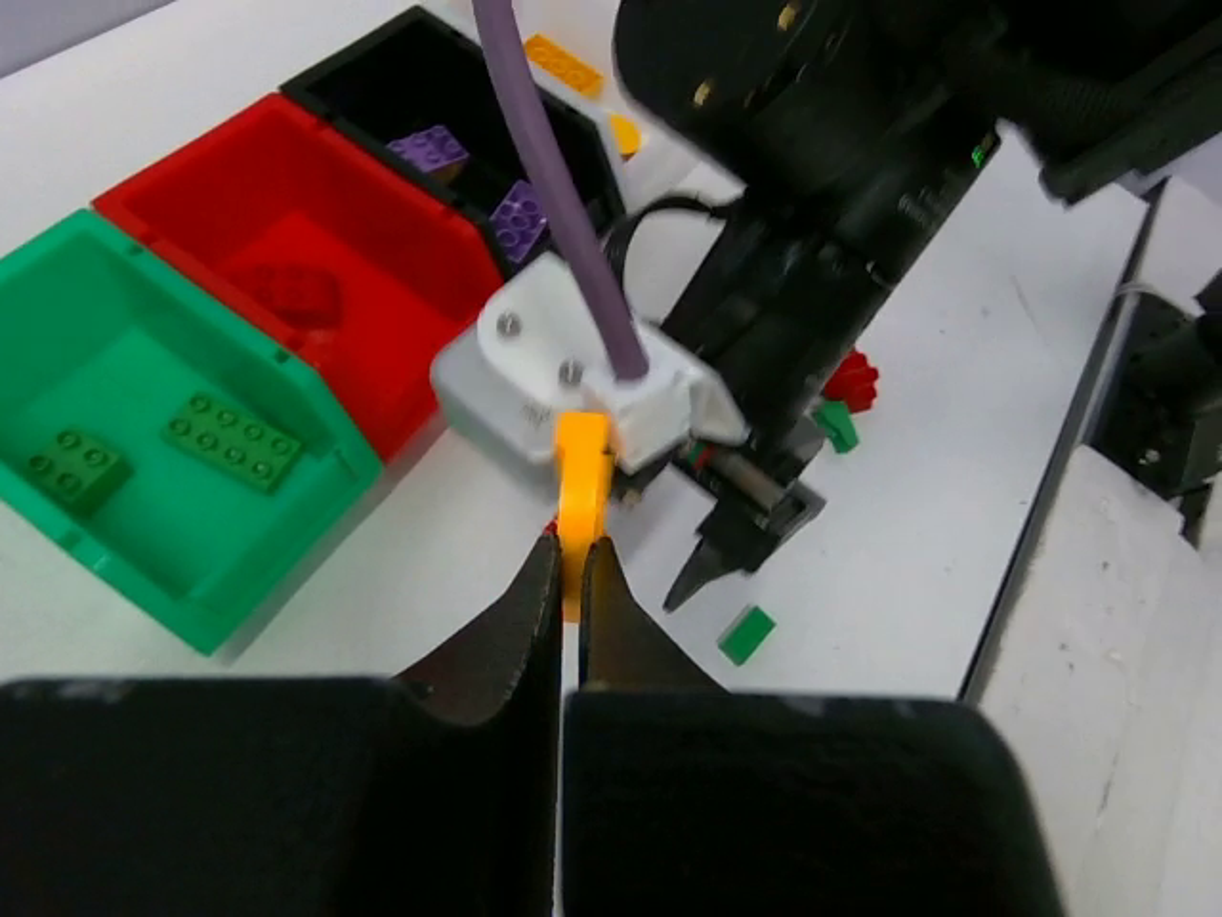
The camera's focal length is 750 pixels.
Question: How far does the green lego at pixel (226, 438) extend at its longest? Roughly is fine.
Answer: 65 millimeters

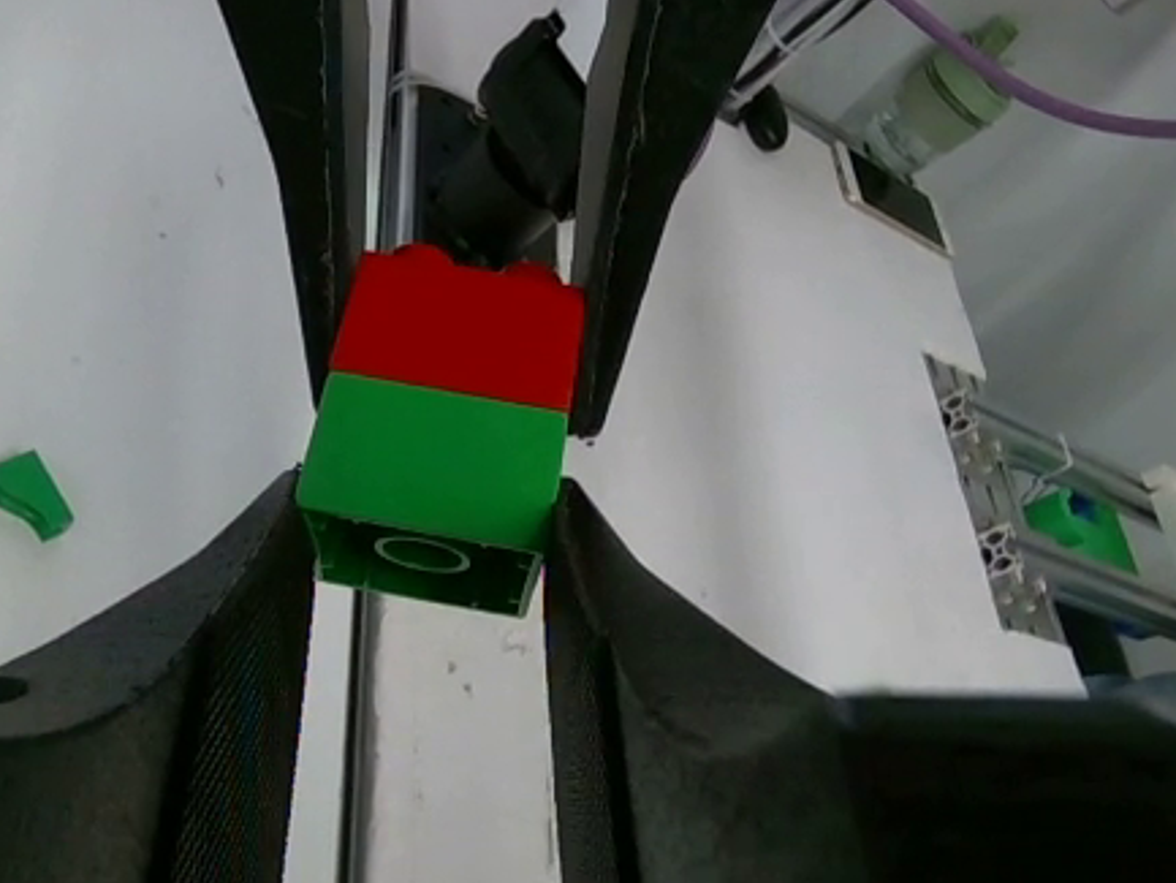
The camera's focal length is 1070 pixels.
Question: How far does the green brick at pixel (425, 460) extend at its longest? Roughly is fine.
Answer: 31 millimeters

